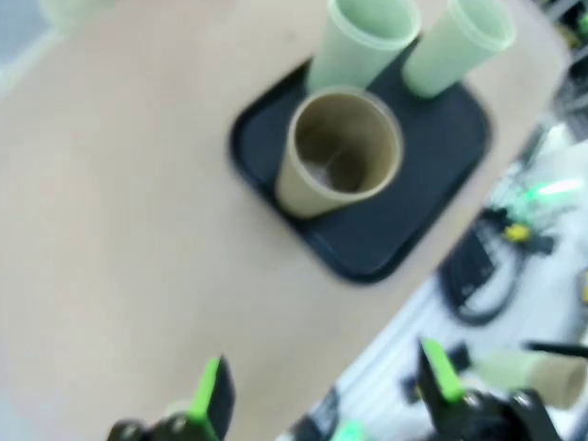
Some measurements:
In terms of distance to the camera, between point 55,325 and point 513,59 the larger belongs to point 513,59.
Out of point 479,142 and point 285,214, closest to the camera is point 285,214.
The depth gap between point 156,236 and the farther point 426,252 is 5.4cm.
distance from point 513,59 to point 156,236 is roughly 57.4cm
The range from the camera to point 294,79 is 34.9cm.
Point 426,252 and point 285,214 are 17.3cm apart.
